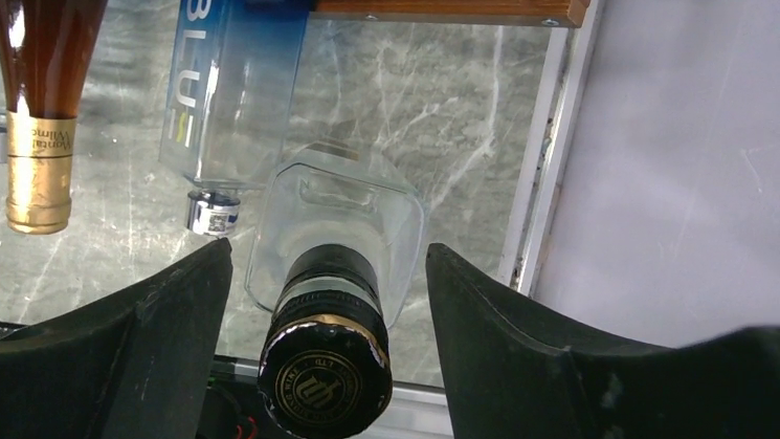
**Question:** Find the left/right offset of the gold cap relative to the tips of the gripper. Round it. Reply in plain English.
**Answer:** 14 cm to the left to line up with the gold cap.

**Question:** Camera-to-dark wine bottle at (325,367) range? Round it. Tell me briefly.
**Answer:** I'd say 9 cm.

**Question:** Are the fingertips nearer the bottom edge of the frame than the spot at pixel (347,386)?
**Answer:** No.

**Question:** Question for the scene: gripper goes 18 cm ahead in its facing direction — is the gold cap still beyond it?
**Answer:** No.

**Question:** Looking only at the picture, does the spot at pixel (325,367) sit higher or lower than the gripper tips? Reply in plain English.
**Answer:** The spot at pixel (325,367) is lower in the picture.

